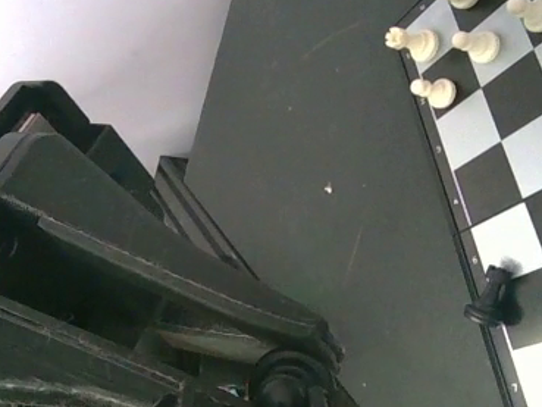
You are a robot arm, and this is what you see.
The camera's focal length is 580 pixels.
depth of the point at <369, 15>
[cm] 40.1 centimeters
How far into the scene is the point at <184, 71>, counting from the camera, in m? 0.684 meters
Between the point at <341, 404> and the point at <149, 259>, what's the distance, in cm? 4.8 centimeters
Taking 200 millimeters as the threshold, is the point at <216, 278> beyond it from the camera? no
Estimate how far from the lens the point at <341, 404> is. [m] 0.080 meters
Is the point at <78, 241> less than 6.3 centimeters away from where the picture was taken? no
